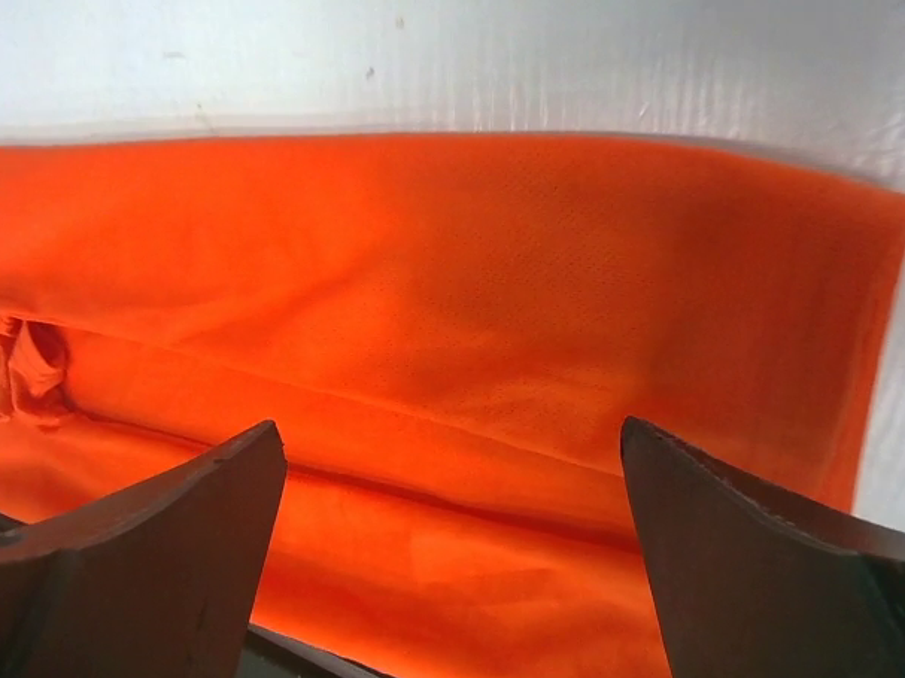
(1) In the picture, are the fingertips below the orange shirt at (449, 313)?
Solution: yes
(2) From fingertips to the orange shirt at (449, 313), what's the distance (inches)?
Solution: about 1.9 inches
